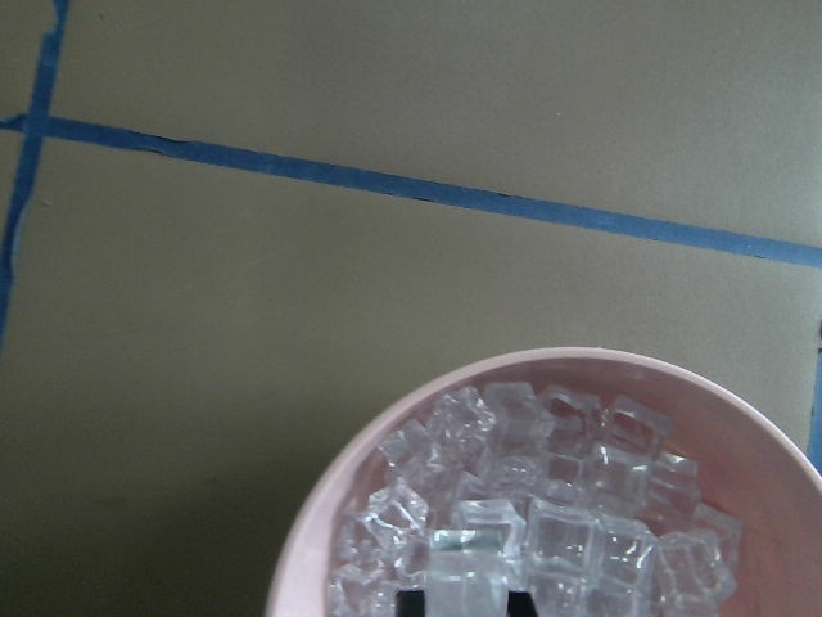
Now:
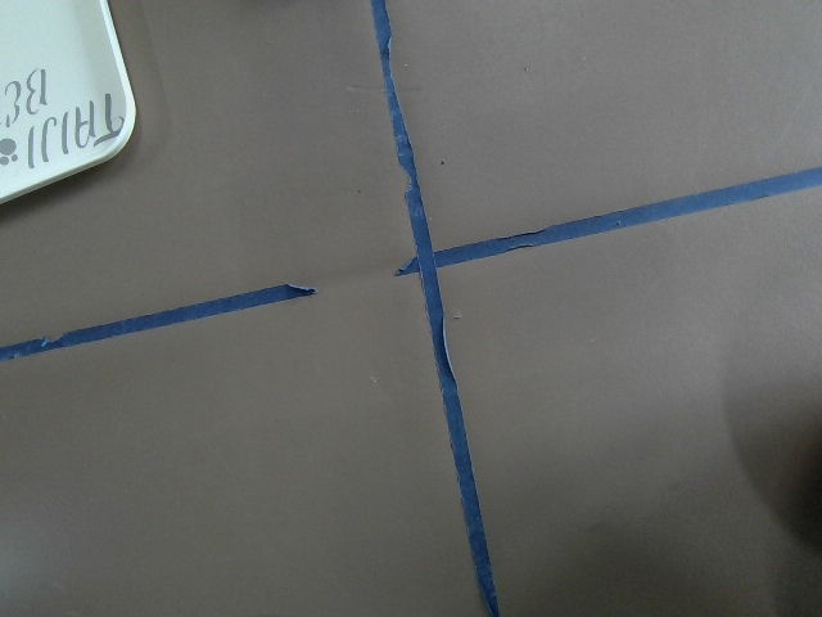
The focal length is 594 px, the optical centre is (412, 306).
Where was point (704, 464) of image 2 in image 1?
[253, 464]
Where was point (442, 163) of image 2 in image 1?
[101, 18]
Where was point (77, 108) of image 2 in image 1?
out of view
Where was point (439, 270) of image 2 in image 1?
[47, 140]
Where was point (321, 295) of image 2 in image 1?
out of view
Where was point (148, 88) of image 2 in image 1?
out of view
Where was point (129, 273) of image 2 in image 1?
out of view
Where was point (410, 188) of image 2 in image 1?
[52, 30]
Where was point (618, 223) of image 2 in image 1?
[268, 166]
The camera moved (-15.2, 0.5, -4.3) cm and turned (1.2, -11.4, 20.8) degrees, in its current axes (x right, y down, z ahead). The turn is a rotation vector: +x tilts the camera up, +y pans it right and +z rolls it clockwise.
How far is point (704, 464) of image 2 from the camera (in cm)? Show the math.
Same point in image 1: (253, 464)
Lens distortion: small
Without the rotation = (253, 464) rotated by (-1.2, 11.4, -20.8) degrees = (438, 498)
Parallax in x = 438 - 704 = -266 px
Pixels from centre = 438 - 412 = 26 px
Depth = (focal length * move right - pixels from centre * move ahead) / parallax = (594 * (-15.2) - 26 * (-4.3)) / (-266) = (-9028.8 - (-111.8)) / (-266) = -8917 / (-266) = 33.5 cm
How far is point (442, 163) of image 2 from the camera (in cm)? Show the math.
Same point in image 1: (101, 18)
Lens distortion: small
Without the rotation = (101, 18) rotated by (-1.2, 11.4, -20.8) degrees = (169, 154)
Parallax in x = 169 - 442 = -273 px
Pixels from centre = 169 - 412 = -243 px
Depth = (focal length * move right - pixels from centre * move ahead) / parallax = (594 * (-15.2) - (-243) * (-4.3)) / (-273) = (-9028.8 - 1044.9) / (-273) = -10073.7 / (-273) = 36.9 cm
